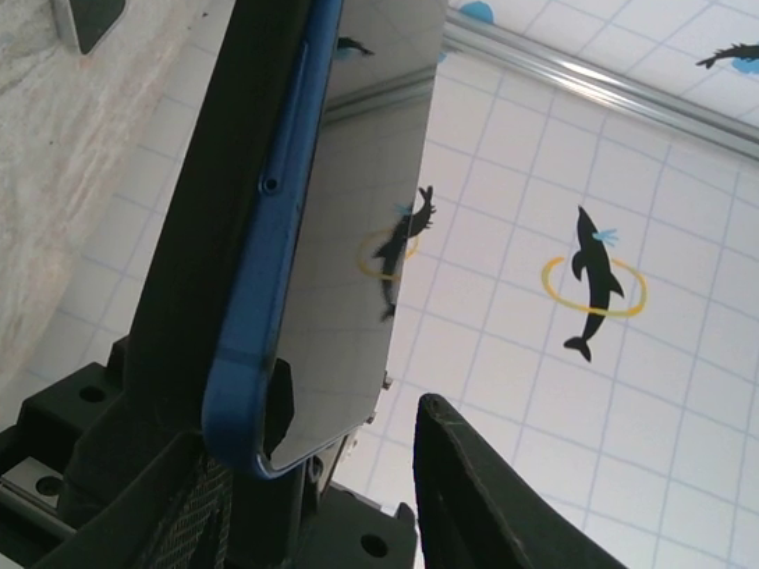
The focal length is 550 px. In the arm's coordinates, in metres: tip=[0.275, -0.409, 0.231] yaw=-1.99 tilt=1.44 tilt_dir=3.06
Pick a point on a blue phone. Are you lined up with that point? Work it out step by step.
Blue phone: pixel (295, 380)
Where the gripper would land if lowered straight down: (325, 425)
Gap right in the image ≈ 0.014 m (as if seen from straight overhead; perspective puts the point's pixel left of the landing spot)
Gap up in the image ≈ 0.022 m
Image right, in the arm's axes = (cos(yaw), sin(yaw)) = (cos(-1.99), sin(-1.99)) = (-0.407, -0.913)
Image up, in the arm's axes = (-sin(yaw), cos(yaw)) = (0.913, -0.407)
Move = gap right × image right + gap up × image up = 0.014 × (-0.407, -0.913) + 0.022 × (0.913, -0.407) = (0.014, -0.022) m
Target = tip + move = (0.275, -0.409) + (0.014, -0.022) = (0.289, -0.431) m
Distance to move = √(0.014² + (-0.022)²) = 0.026 m
Lined up (within 0.02 m)? 0.026 ≥ 0.02, so no
